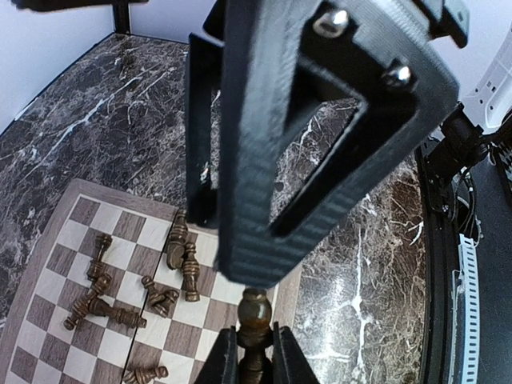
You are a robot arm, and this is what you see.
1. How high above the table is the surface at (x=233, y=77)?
25.9 centimeters.
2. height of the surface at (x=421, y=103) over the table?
26.2 centimeters.
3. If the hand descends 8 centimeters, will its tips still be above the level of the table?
Yes.
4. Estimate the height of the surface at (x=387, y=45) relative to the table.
27.1 centimeters.
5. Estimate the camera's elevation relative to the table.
29.0 centimeters.
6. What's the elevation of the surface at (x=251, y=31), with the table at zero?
26.9 centimeters.
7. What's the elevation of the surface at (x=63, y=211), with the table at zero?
2.5 centimeters.
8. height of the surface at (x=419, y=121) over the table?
25.7 centimeters.
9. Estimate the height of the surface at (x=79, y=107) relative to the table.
0.0 centimeters.
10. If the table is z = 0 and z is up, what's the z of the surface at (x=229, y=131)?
25.1 centimeters.
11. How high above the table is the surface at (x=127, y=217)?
2.5 centimeters.
